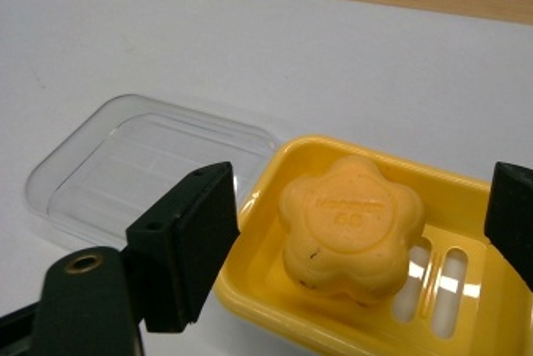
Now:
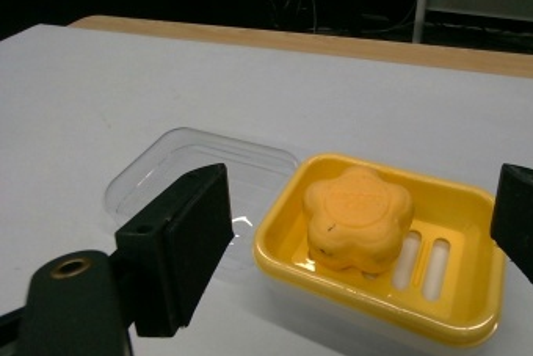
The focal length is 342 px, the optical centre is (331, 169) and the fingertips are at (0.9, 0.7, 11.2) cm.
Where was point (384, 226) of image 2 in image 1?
[387, 251]
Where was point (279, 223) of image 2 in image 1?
[250, 232]
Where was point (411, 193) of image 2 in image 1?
[422, 198]
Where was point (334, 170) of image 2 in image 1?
[321, 160]
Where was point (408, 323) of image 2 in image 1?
out of view
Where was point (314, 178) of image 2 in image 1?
[296, 168]
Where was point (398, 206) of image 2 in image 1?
[406, 219]
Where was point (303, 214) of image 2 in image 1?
[279, 222]
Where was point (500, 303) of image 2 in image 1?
out of view
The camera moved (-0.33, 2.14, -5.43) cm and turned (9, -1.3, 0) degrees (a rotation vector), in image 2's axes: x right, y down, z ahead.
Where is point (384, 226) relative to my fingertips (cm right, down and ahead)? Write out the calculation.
Same point in image 1: (387, 251)
Lens distortion: small
Corrected for the turn = (387, 251) rotated by (-9, 1.3, 0) degrees = (398, 311)
Disparity in y = 311 - 226 = 85 px
Pixels from centre = 311 - 169 = 142 px
Depth = (focal length · move down - pixels from centre · move ahead) / disparity = (342 · 2.14 - 142 · (-5.43)) / 85 = (731.88 - (-771.06)) / 85 = 1502.94 / 85 = 17.7 cm
Right of the camera = (x - centre x) · depth / focal length = (384 - 331) · 17.7 / 342 = 2.7 cm
Down from the camera = (y - centre y) · depth / focal length = (226 - 169) · 17.7 / 342 = 2.9 cm
From the fingertips = (right, down, depth) - fingertips = (2.7, 2.9, 17.7) - (0.9, 0.7, 11.2) = (1.8, 2.2, 6.5) cm
Between the fingers? no
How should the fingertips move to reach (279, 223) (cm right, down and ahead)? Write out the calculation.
Same point in image 1: (250, 232)
Lens distortion: small
Corrected for the turn = (250, 232) rotated by (-9, 1.3, 0) degrees = (255, 289)
Disparity in y = 289 - 223 = 66 px
Pixels from centre = 289 - 169 = 120 px
Depth = (focal length · move down - pixels from centre · move ahead) / disparity = (342 · 2.14 - 120 · (-5.43)) / 66 = (731.88 - (-651.6)) / 66 = 1383.48 / 66 = 21.0 cm
Right of the camera = (x - centre x) · depth / focal length = (279 - 331) · 21.0 / 342 = -3.2 cm
Down from the camera = (y - centre y) · depth / focal length = (223 - 169) · 21.0 / 342 = 3.3 cm
From the fingertips = (right, down, depth) - fingertips = (-3.2, 3.3, 21.0) - (0.9, 0.7, 11.2) = (-4.1, 2.6, 9.8) cm
Between the fingers? no
